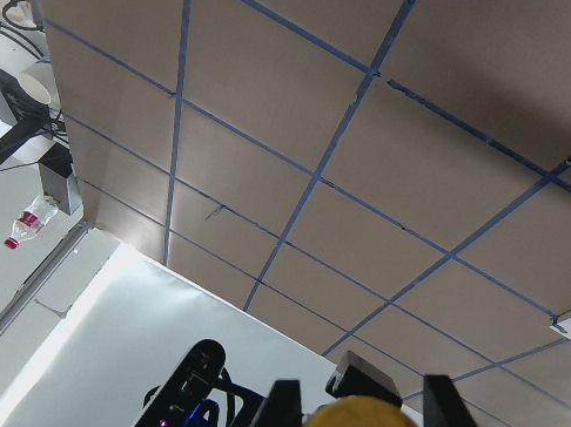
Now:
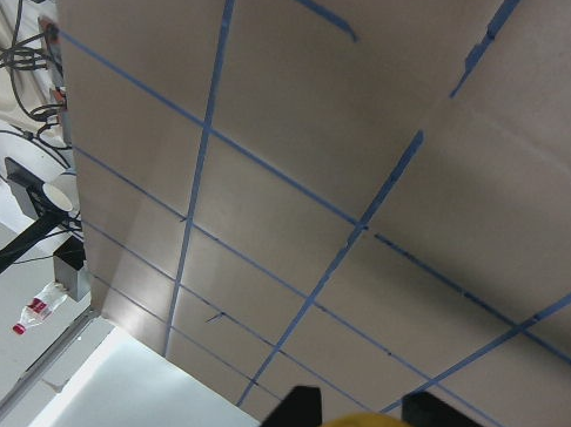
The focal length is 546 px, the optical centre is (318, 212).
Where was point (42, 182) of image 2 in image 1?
[17, 78]
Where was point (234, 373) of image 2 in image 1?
[238, 274]
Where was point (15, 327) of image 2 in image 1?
[8, 242]
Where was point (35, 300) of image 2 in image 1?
[25, 213]
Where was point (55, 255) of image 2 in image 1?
[40, 162]
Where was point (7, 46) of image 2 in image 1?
out of view
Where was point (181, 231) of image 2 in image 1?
[171, 111]
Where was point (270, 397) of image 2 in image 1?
[278, 295]
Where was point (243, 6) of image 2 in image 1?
out of view
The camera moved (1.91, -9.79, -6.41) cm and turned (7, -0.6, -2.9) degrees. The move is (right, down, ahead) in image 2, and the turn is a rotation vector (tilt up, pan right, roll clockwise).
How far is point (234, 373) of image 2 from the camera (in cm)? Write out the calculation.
Same point in image 1: (238, 274)
Lens distortion: small
Without the rotation = (238, 274) rotated by (-7, 0.6, 2.9) degrees = (237, 339)
Disparity in y = 339 - 373 = -34 px
Pixels from centre = 339 - 212 = 127 px
Depth = (focal length * move down - pixels from centre * move ahead) / disparity = (546 * (-9.79) - 127 * (-6.41)) / (-34) = (-5345.34 - (-814.07)) / (-34) = -4531.27 / (-34) = 133.3 cm
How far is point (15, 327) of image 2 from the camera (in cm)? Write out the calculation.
Same point in image 1: (8, 242)
Lens distortion: small
Without the rotation = (8, 242) rotated by (-7, 0.6, 2.9) degrees = (9, 293)
Disparity in y = 293 - 327 = -34 px
Pixels from centre = 293 - 212 = 81 px
Depth = (focal length * move down - pixels from centre * move ahead) / disparity = (546 * (-9.79) - 81 * (-6.41)) / (-34) = (-5345.34 - (-519.21)) / (-34) = -4826.13 / (-34) = 141.9 cm
